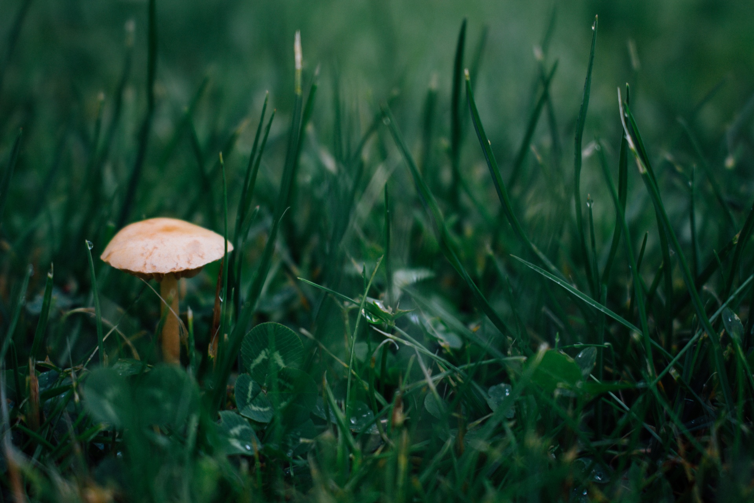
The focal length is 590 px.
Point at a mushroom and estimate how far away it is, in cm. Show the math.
Position in the image: (164, 261)
Opposite edges: (158, 218), (179, 360)
Size in the image = sqrt((179 - 158)^2 + (360 - 218)^2) = 144 px
Physical size ≈ 3.8 cm
Distance = focal length * physical size / size in the image = 590 * 3.8 / 144 = 15.6 cm
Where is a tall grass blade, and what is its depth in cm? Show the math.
Position in the image: (268, 252)
Opposite edges: (213, 412), (298, 32)
Size in the image = sqrt((298 - 213)^2 + (412 - 32)^2) = 389 px
Physical size ≈ 9.6 cm
Distance = focal length * physical size / size in the image = 590 * 9.6 / 389 = 14.6 cm
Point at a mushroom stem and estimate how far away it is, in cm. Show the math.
Position in the image: (170, 320)
Opposite edges: (169, 272), (172, 363)
Size in the image = sqrt((172 - 169)^2 + (363 - 272)^2) = 91 px
Physical size ≈ 2.6 cm
Distance = focal length * physical size / size in the image = 590 * 2.6 / 91 = 16.9 cm
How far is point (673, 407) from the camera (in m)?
0.15
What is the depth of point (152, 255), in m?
0.15
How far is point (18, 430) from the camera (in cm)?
14.5
